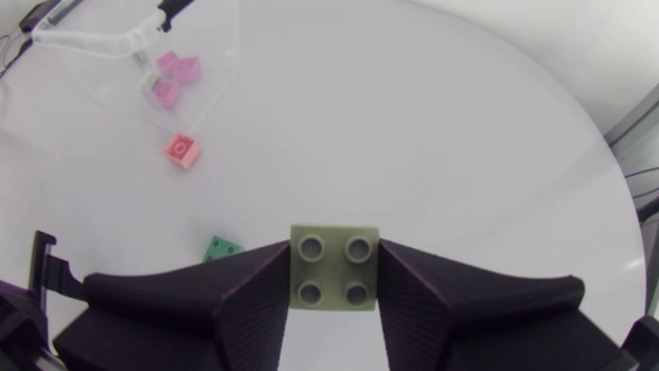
quick q: point (184, 120) under 28 inches from the cam?
=> yes
Is the separation between the olive brick @ (334, 267) and the camera under 2 inches?
=> no
How far is point (258, 42) from me, looking through this camera? Give it in inches. Roughly is fine. Just the number.
=> 16
How far apart, point to point, are point (184, 120) and the olive brick @ (334, 267)? Give it in inches. Roughly is fine. Just the number.
=> 13
Point (324, 366) or point (557, 243), farther from camera?
=> point (557, 243)
Estimate how far from the lens point (240, 103) is. Give it in inches. Roughly is fine. Just the number.
=> 14
